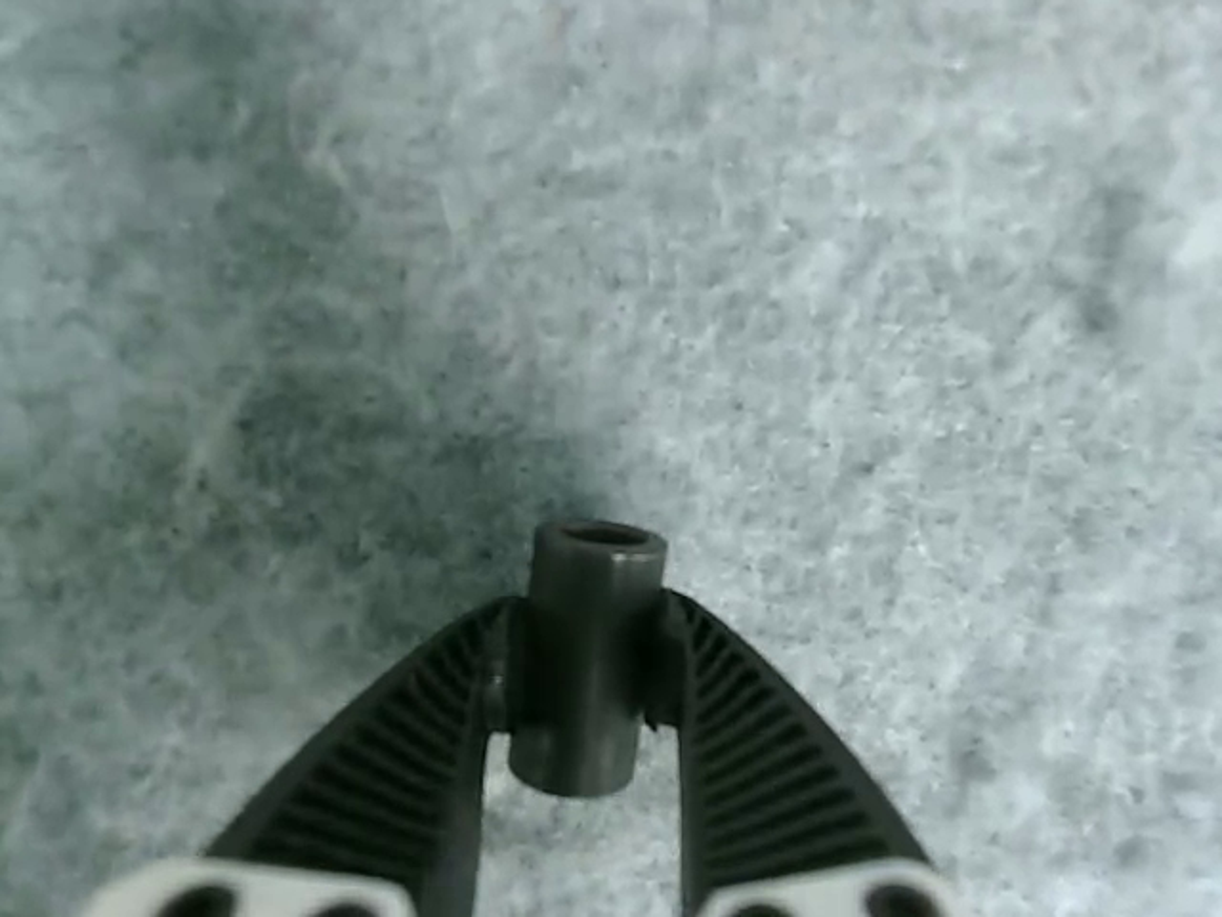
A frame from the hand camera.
What is the depth value of the sleeve at pixel (583, 669) (m)? A rough figure will do.
About 0.12 m.

Tell me how wide the sleeve at pixel (583, 669) is. (Unit: m) A rough figure will do.
About 0.02 m.

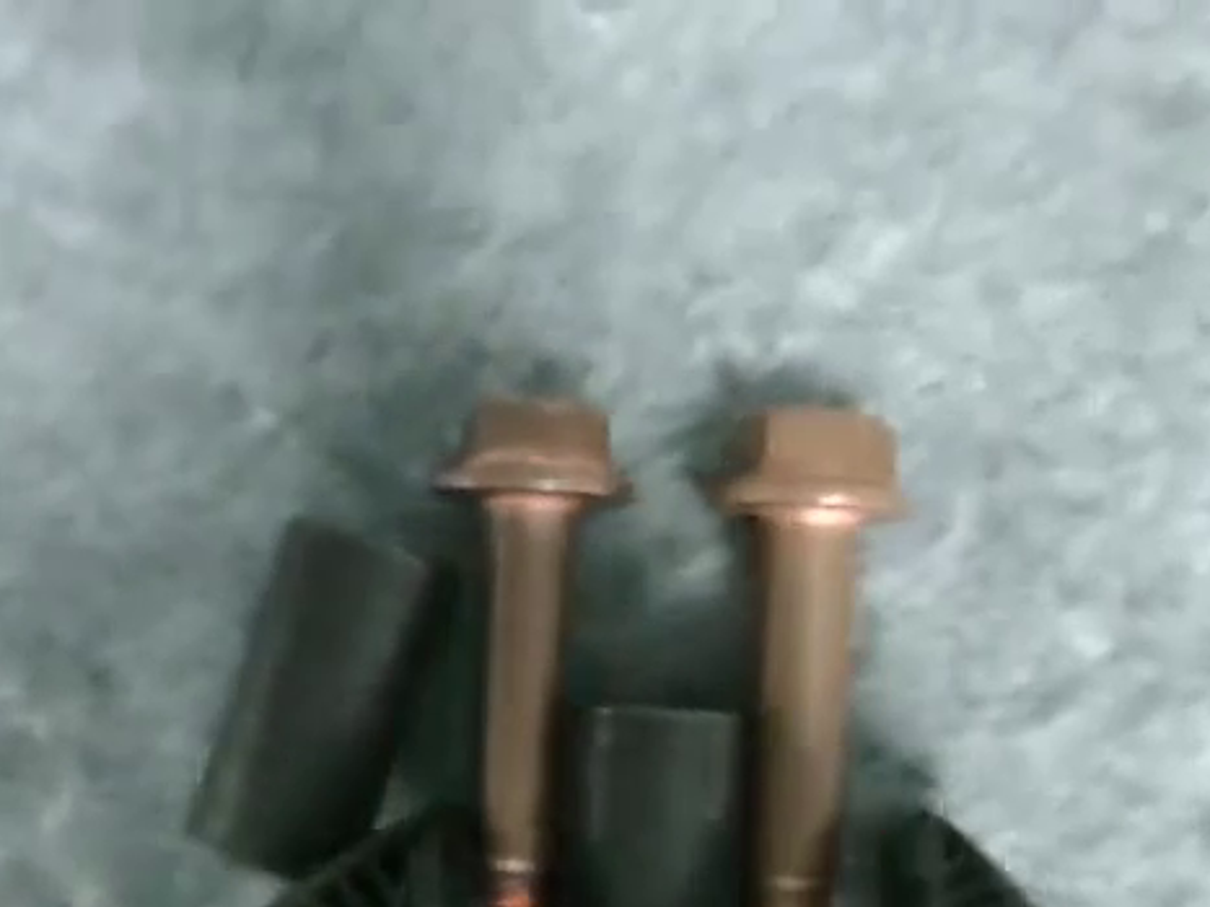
What is the depth value of the tilted sleeve at pixel (314, 695) (m)? A rough figure will do.
About 0.11 m.

Tell me how wide the tilted sleeve at pixel (314, 695) is. (Unit: m) A rough figure will do.
About 0.02 m.

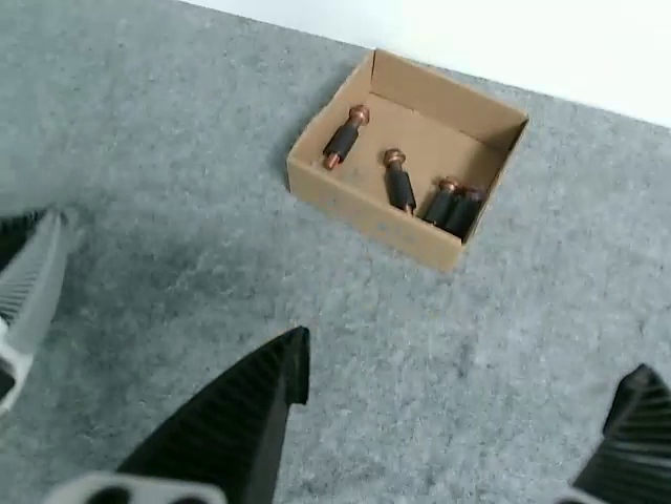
What is the depth value of the box at pixel (367, 215) (m)? A rough figure will do.
About 0.37 m.

Tell me how wide the box at pixel (367, 215) is. (Unit: m) A rough figure will do.
About 0.16 m.

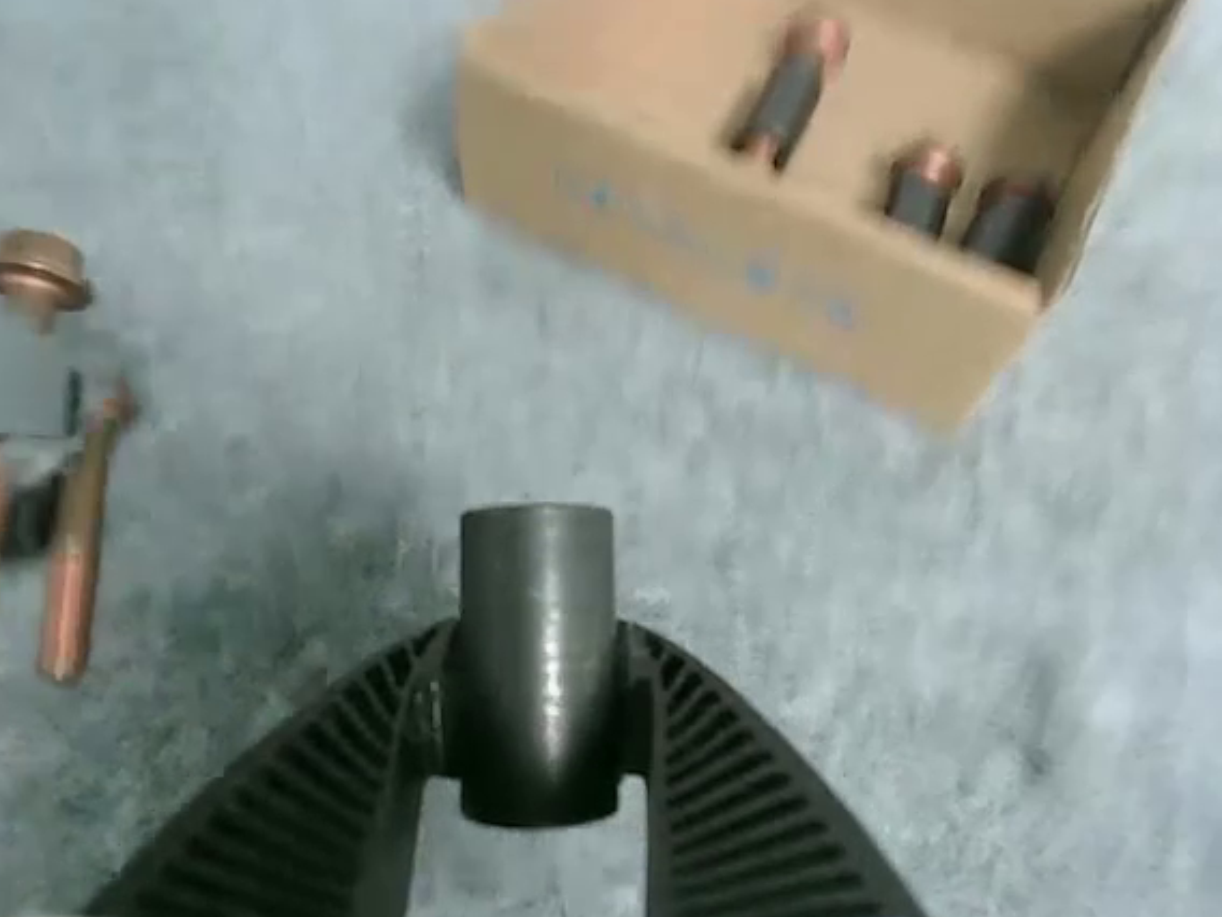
What is the depth value of the dark cylindrical metal sleeve at pixel (536, 597) (m)? A rough figure will do.
About 0.11 m.

Tell me how wide the dark cylindrical metal sleeve at pixel (536, 597) is. (Unit: m) A rough figure will do.
About 0.02 m.

